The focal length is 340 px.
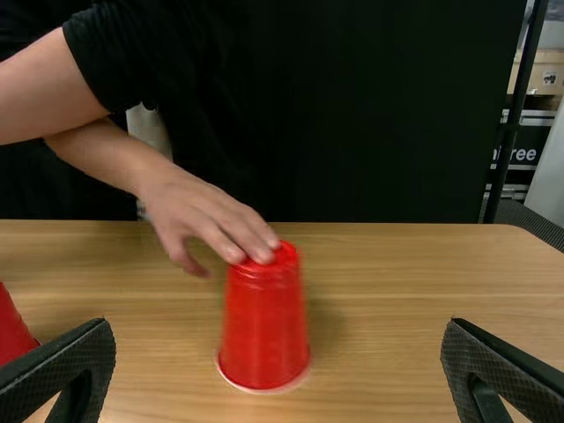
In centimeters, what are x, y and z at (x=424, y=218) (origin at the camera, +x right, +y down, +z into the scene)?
(38.9, 1.6, 89.8)

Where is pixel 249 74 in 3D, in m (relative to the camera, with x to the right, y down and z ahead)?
(-0.057, -0.300, 0.737)

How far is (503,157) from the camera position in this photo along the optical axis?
2.870ft

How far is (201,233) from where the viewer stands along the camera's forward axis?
1.030ft

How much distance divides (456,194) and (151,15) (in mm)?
798

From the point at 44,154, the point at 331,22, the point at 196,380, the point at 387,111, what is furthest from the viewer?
the point at 387,111

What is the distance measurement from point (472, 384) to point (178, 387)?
0.930ft

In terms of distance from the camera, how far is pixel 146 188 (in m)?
0.358

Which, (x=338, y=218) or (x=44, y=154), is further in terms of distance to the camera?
(x=338, y=218)

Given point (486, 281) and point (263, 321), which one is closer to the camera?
point (263, 321)

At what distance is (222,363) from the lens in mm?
320

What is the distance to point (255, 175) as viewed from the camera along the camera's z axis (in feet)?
2.357

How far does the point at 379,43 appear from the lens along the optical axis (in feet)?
2.413

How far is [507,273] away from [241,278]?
1.361 ft

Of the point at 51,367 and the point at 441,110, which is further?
the point at 441,110

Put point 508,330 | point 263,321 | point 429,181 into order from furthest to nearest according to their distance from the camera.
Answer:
point 429,181, point 508,330, point 263,321

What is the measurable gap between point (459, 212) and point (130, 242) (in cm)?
78.8

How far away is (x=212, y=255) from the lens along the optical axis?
52.9cm

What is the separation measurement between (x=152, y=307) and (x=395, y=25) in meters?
0.727

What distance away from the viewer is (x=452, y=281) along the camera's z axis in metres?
0.465

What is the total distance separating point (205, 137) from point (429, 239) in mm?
435

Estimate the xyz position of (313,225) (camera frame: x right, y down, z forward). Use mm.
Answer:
(68, 23, 638)

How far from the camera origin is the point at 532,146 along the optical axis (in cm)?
209.4
